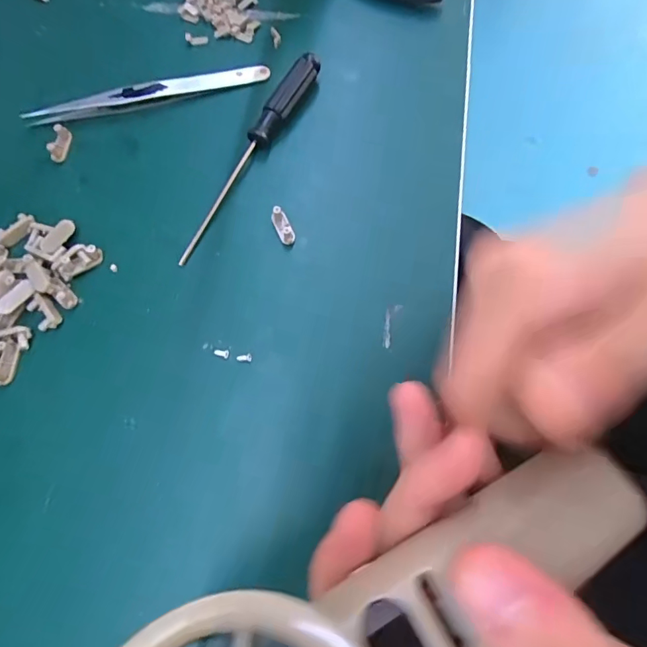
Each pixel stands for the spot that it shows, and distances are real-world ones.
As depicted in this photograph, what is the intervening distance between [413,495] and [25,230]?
217 mm

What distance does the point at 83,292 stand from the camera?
8.67 inches

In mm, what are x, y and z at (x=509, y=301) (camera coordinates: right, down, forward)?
(58, -7, 145)

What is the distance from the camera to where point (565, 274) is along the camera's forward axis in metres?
0.15

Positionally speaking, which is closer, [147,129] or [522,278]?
[522,278]

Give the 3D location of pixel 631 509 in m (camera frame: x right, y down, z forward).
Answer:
(0.093, 0.056, 0.140)

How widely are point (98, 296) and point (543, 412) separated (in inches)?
7.71

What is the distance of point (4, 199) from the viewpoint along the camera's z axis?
0.767 feet

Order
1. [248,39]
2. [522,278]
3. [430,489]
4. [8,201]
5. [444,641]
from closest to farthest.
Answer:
1. [444,641]
2. [430,489]
3. [522,278]
4. [8,201]
5. [248,39]

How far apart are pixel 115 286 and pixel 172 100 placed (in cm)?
10.8

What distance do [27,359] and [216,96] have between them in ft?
0.54

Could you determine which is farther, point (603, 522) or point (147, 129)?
point (147, 129)

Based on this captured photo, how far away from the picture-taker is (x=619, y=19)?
57.87 inches

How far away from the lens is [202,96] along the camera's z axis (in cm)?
25.4

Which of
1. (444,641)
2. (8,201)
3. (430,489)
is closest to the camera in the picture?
(444,641)

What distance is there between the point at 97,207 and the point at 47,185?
31mm

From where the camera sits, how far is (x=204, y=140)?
249mm

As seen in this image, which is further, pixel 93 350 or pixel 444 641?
pixel 93 350

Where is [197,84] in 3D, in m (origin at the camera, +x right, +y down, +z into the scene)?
(-0.069, -0.131, 0.255)

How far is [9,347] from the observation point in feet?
0.68

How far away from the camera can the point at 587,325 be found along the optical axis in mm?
134

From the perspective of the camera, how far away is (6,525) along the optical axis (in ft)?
0.64

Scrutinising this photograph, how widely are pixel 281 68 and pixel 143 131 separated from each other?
84mm
